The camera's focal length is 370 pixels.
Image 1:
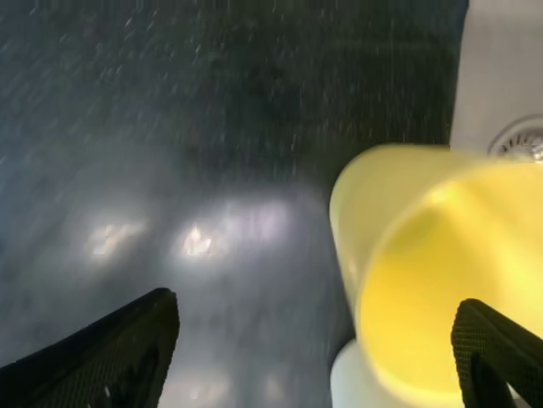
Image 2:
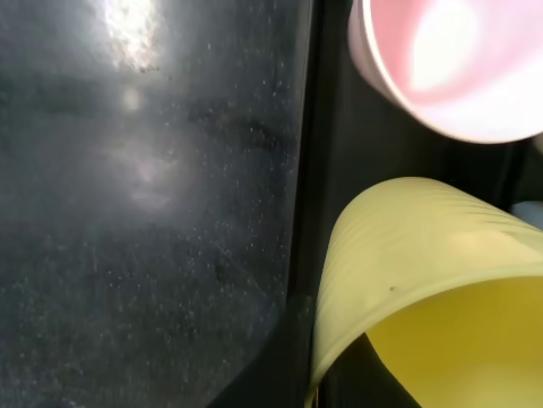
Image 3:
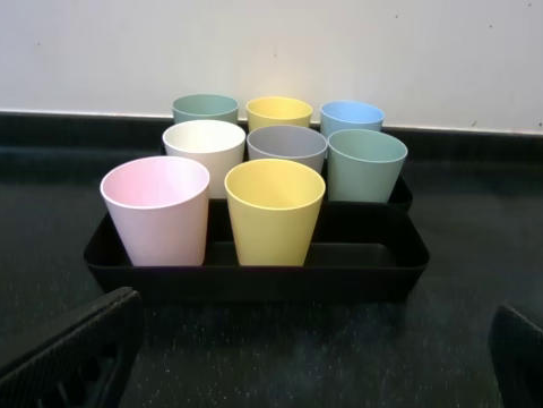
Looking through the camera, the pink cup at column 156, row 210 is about 0.241 m away.
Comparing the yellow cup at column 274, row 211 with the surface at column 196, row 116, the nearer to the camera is the yellow cup at column 274, row 211.
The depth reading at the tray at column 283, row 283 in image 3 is 0.274 m.
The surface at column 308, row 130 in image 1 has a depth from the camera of 0.162 m.
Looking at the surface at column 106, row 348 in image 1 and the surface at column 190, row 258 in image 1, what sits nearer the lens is the surface at column 106, row 348 in image 1.
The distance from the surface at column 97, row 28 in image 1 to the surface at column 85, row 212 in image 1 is 0.073 m.
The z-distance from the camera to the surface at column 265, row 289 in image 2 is 0.214 m.
